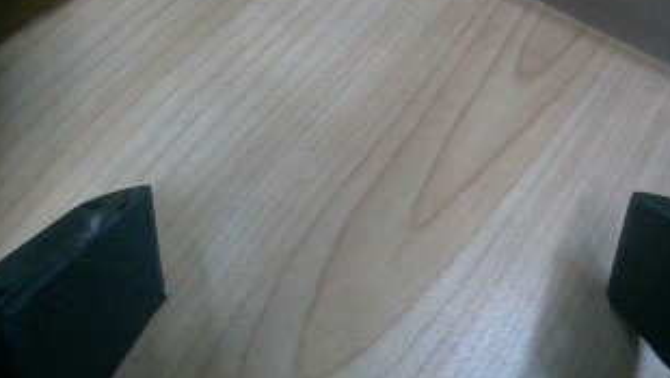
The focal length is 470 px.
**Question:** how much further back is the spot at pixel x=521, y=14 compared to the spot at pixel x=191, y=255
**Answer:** About 2.8 cm.

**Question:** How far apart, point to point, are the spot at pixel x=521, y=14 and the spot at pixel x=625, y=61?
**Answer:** About 2.9 cm.

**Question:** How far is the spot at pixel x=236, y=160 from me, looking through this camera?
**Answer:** About 10.9 cm.

